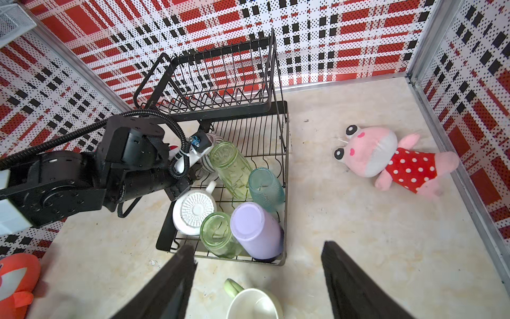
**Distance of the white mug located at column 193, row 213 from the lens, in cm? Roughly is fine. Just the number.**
39

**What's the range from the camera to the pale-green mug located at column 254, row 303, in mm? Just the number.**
333

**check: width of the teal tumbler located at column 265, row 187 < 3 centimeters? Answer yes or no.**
no

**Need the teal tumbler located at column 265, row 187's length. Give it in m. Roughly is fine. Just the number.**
0.11

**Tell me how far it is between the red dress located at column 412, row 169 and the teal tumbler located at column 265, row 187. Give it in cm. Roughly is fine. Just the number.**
30

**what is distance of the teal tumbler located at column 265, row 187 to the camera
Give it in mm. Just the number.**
354

